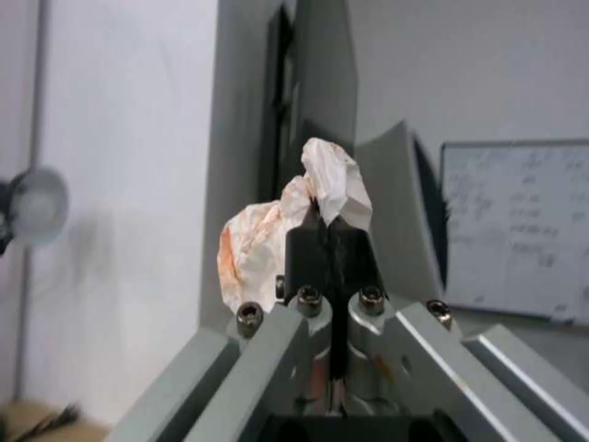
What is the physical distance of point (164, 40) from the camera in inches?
27.18

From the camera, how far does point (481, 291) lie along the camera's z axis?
2.307 metres

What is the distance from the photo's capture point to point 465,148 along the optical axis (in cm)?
223.9

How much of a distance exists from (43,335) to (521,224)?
2760 mm

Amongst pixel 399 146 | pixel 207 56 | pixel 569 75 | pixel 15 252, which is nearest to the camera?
pixel 207 56

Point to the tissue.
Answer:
[270,240]

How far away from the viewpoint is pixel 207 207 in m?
0.661

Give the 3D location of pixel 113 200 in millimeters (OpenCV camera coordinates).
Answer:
(-444, -38, 722)

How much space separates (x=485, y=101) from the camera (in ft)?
7.204

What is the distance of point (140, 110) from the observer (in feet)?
2.312

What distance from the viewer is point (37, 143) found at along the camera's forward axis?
0.795 metres

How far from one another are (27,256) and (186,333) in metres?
0.514

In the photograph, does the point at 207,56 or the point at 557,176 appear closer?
the point at 207,56

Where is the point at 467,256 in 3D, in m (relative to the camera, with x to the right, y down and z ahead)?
(1.339, 0.206, 2.333)

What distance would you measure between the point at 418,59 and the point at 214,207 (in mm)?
2207

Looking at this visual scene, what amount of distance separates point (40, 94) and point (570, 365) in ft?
10.758

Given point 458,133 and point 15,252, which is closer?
point 15,252

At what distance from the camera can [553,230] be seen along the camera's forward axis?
85.43 inches
